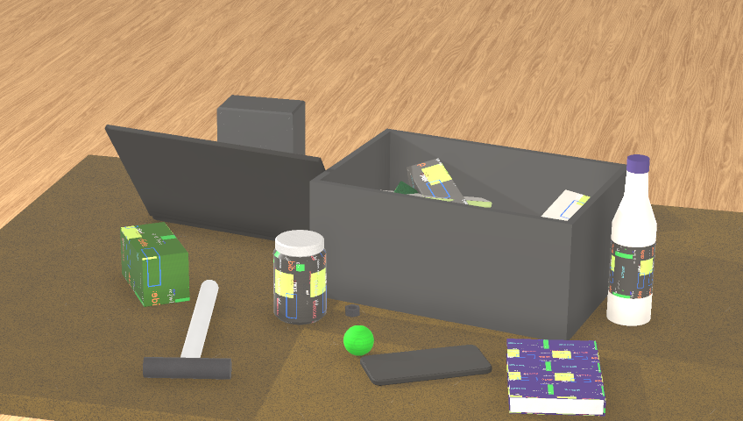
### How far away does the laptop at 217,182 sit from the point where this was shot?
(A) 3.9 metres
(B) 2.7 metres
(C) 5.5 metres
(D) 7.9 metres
B

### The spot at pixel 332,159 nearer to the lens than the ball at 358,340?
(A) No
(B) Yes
A

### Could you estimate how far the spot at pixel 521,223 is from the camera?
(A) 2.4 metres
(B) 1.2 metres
A

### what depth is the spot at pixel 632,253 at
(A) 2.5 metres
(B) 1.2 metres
A

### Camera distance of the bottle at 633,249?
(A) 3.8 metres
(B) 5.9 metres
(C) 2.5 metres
C

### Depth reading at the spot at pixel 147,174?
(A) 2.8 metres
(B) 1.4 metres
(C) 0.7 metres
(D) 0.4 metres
A

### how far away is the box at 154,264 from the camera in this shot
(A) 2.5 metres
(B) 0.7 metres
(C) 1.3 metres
A

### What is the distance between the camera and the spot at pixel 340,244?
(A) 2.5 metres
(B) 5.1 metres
A

